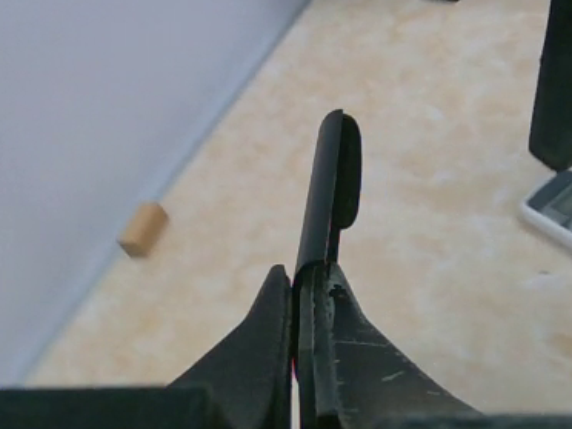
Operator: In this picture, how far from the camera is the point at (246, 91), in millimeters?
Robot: 785 millimeters
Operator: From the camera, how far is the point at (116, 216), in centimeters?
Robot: 68.8 centimeters
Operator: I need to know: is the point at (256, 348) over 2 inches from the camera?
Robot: Yep
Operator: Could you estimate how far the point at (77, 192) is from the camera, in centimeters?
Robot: 64.7 centimeters
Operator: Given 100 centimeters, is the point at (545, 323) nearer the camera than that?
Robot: Yep
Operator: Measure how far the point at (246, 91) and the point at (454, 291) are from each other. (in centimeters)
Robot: 40.1 centimeters
